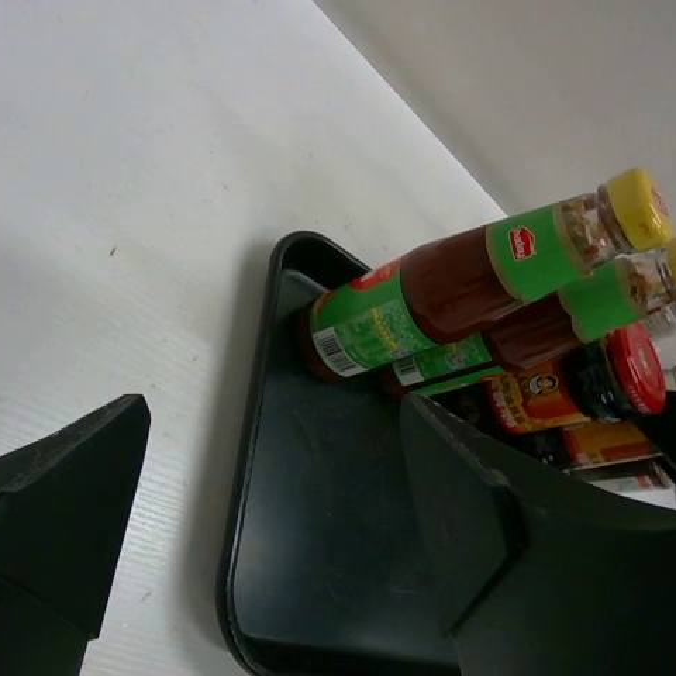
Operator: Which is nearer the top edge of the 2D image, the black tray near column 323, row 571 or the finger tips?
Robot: The finger tips.
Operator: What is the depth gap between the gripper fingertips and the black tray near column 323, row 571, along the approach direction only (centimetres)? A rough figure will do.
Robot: 1
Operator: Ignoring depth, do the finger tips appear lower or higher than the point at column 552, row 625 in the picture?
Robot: Higher.
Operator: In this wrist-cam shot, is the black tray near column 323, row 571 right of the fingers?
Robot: Yes.
